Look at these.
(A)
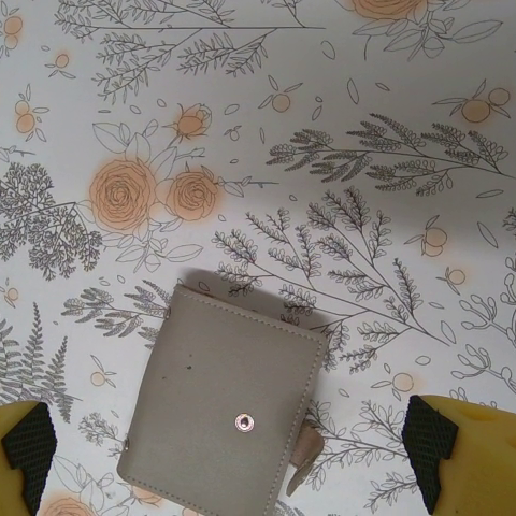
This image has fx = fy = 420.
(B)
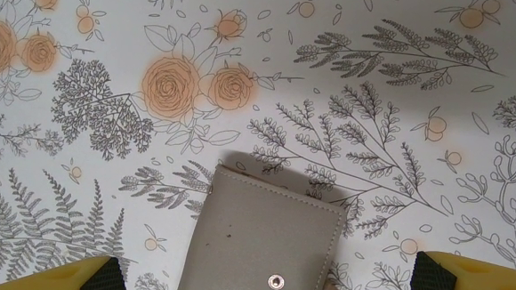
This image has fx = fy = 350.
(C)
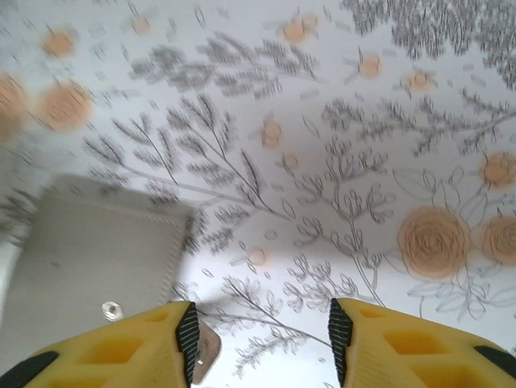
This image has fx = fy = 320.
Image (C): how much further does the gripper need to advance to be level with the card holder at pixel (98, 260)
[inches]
2.5 in
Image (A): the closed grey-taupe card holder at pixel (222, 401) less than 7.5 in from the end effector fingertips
Yes
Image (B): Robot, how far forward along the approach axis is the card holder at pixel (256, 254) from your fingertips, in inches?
3.2 in
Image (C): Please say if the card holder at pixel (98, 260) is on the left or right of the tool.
Left
